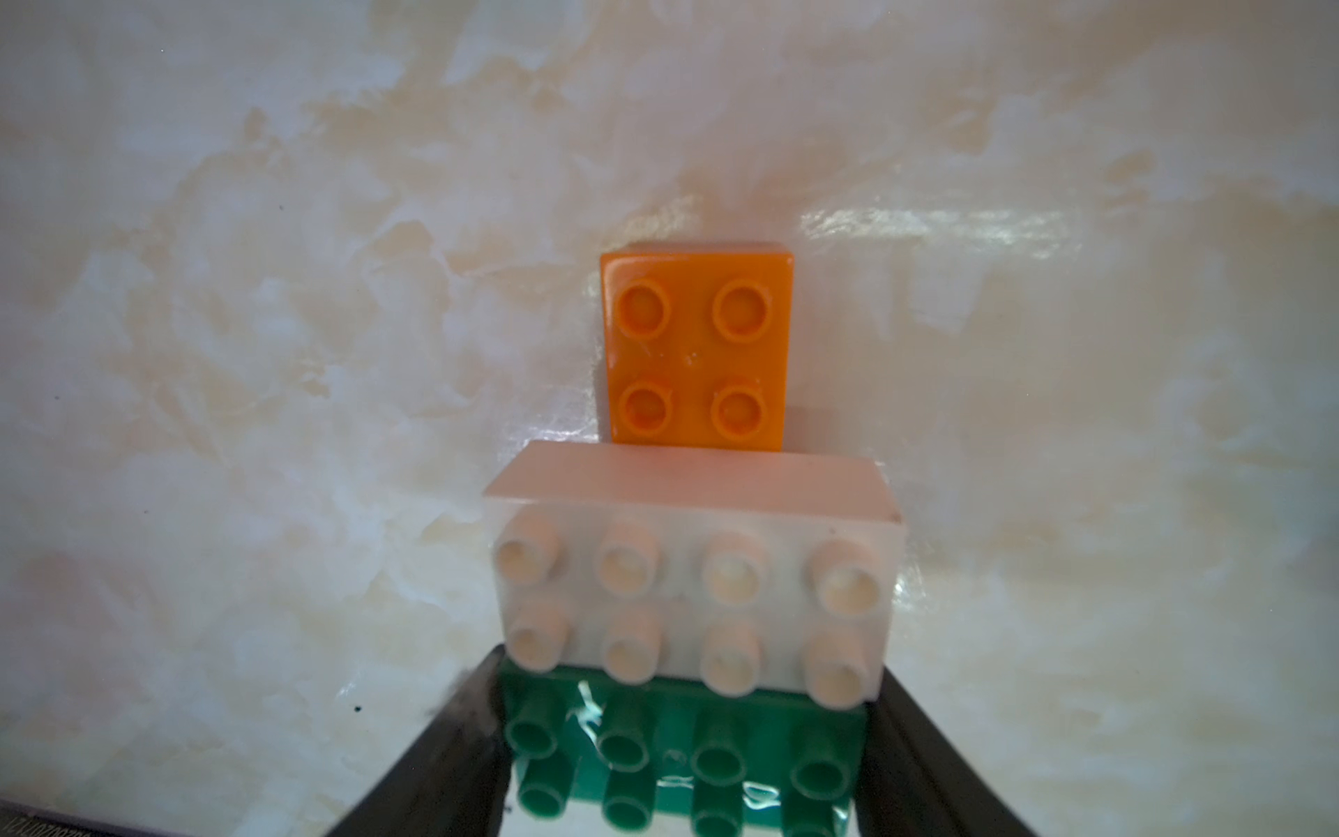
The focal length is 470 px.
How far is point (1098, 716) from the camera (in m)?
0.118
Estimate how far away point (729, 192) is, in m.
0.090
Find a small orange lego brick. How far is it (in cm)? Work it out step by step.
Position in the image: (694, 306)
Edge pixels: (605, 342), (787, 348)
Size in pixels = √((787 - 605)² + (348 - 342)²) = 182 px
True size ≈ 3.0 cm
Depth = focal length · true size / size in pixels = 470 · 3.0 / 182 = 7.7 cm
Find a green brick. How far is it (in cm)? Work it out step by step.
Position in the image: (657, 748)
Edge pixels: (507, 738), (855, 778)
Size in pixels = √((855 - 507)² + (778 - 738)²) = 350 px
True size ≈ 5.2 cm
Depth = focal length · true size / size in pixels = 470 · 5.2 / 350 = 7.0 cm
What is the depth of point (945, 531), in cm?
10.7
